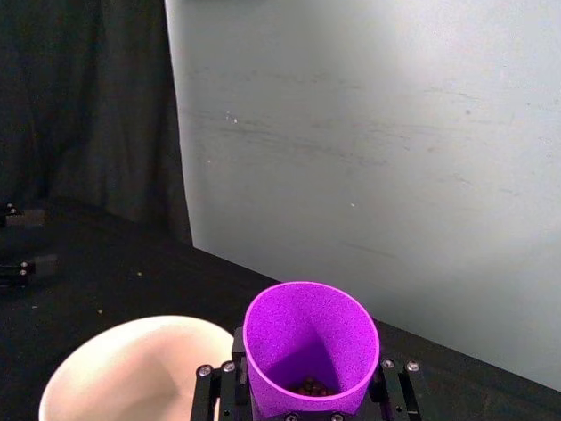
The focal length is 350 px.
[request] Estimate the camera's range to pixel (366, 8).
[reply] approx. 25.0 inches
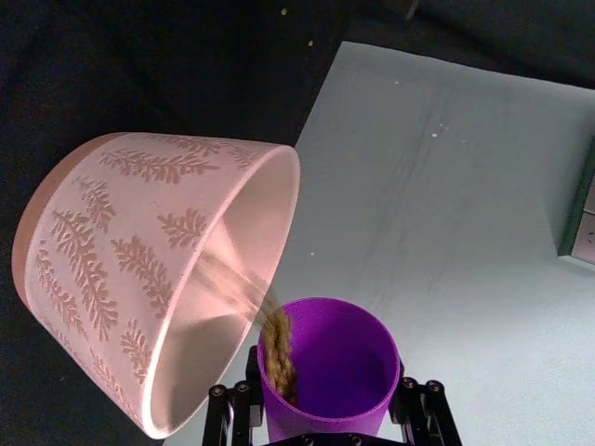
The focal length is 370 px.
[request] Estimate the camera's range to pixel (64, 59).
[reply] approx. 5.1 inches
